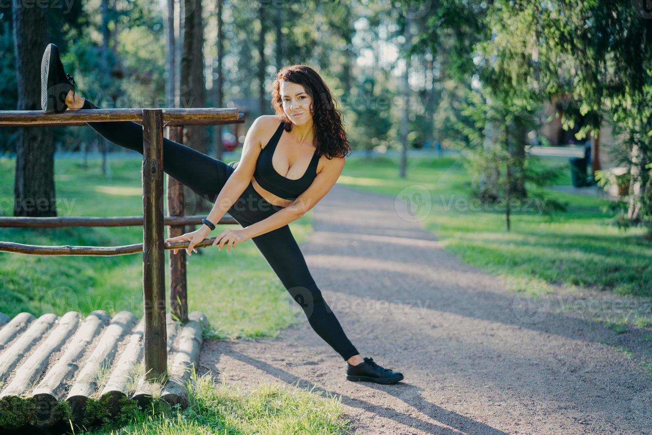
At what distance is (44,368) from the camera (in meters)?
3.90

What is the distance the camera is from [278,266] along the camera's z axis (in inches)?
158

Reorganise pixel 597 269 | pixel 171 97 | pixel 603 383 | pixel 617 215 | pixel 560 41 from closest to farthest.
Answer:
pixel 603 383, pixel 560 41, pixel 597 269, pixel 617 215, pixel 171 97

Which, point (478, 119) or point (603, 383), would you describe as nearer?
point (603, 383)

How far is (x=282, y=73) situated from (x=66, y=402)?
258 centimetres

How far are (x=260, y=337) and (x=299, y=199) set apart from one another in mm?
2070

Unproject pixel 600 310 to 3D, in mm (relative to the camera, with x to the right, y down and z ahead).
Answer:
(3047, 1026, 6023)

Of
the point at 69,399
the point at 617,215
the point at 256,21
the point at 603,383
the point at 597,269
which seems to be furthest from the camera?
the point at 256,21

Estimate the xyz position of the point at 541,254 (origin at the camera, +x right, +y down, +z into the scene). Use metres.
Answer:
(3.41, 0.58, 8.59)

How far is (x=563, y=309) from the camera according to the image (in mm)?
6113

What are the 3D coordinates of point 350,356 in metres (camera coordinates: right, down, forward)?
(0.19, 1.06, 4.17)

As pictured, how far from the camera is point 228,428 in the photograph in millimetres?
3398

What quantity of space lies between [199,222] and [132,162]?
25745mm

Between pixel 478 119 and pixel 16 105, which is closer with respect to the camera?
pixel 478 119

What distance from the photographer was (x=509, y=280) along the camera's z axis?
7.44 metres

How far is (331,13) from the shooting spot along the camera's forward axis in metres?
16.7

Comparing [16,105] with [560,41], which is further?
[16,105]

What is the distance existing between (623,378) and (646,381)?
16 cm

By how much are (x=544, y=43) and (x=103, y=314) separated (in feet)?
18.6

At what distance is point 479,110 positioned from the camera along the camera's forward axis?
10578 mm

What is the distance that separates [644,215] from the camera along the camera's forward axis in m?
8.21

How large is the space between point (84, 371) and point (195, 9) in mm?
7281

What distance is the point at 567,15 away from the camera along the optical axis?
6078 millimetres
